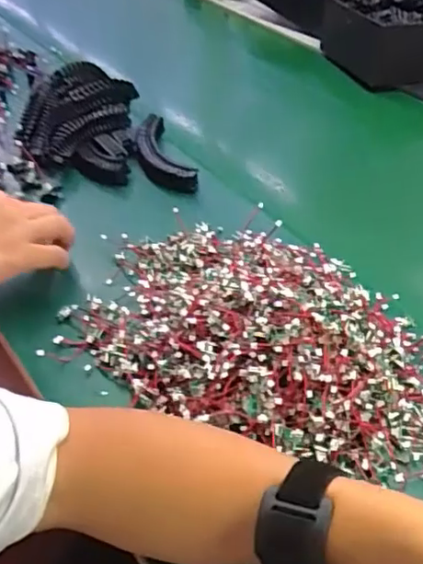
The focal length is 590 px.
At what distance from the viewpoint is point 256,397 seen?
418 mm

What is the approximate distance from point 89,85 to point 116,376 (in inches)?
17.24

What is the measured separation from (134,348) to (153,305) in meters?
0.046

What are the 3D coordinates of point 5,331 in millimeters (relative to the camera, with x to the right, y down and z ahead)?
(-181, 44, 520)

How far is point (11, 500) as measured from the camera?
303mm

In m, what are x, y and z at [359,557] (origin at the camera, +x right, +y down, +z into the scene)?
(0.065, 0.121, 0.252)

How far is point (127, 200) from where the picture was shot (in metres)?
0.667

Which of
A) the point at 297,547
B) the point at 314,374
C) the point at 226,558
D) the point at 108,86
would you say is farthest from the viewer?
the point at 108,86

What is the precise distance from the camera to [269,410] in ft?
1.354

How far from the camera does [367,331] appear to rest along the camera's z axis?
45.8 centimetres

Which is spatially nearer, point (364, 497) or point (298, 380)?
point (364, 497)

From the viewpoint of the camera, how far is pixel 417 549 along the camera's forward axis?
24.1 cm

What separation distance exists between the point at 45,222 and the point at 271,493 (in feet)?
1.095

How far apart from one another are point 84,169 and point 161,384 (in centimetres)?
34.8

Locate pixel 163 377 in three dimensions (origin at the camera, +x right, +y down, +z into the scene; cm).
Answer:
(-3.7, 7.4, 45.4)

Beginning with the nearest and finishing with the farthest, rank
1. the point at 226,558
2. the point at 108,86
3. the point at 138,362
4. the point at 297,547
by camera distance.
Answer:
the point at 297,547, the point at 226,558, the point at 138,362, the point at 108,86

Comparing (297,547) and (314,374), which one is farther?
(314,374)

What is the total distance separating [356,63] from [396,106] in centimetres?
16.0

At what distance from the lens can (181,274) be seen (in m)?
0.557

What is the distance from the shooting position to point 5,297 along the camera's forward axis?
55.2 cm

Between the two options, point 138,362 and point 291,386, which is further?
point 138,362

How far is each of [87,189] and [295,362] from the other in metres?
0.375

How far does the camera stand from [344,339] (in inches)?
17.04
